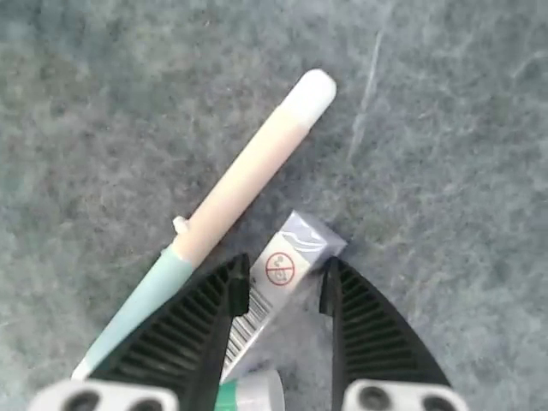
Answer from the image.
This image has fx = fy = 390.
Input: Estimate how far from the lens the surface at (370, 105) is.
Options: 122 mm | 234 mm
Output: 122 mm
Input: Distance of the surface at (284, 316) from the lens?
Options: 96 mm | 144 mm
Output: 144 mm
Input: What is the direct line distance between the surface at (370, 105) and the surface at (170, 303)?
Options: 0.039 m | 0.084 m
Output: 0.084 m
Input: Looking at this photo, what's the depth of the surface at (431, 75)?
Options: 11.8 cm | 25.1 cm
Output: 11.8 cm
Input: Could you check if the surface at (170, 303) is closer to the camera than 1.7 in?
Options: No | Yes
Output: No
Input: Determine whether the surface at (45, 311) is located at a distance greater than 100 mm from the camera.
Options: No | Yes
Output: Yes
